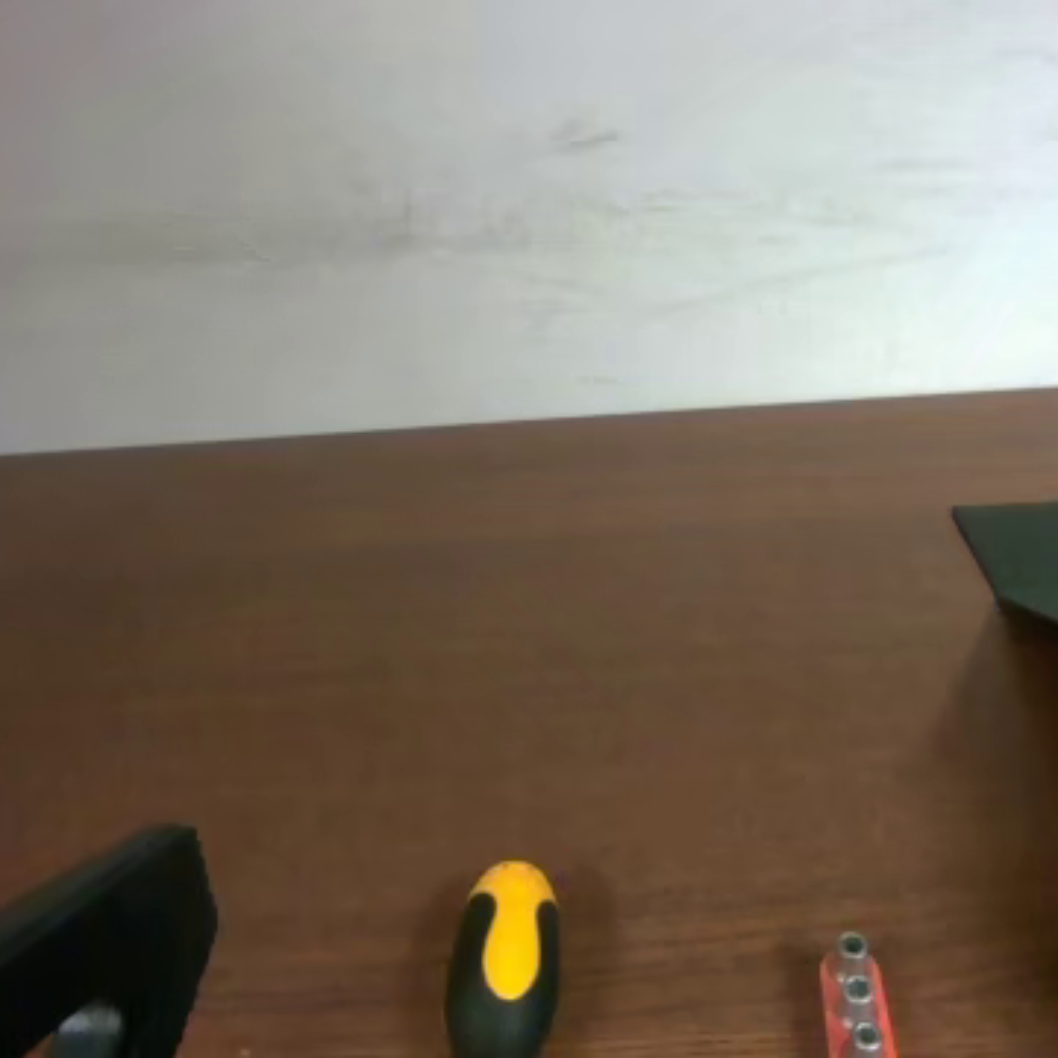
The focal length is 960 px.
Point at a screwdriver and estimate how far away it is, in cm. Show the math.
Pixel: (504, 968)
Endpoints: (454, 959), (556, 959)
Size in pixels = 556 − 454 = 102 px
Actual size ≈ 2.7 cm
Distance = focal length × actual size / size in pixels = 960 × 2.7 / 102 = 25.4 cm
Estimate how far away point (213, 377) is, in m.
0.596
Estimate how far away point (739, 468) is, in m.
0.548
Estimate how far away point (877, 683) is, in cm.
38.0
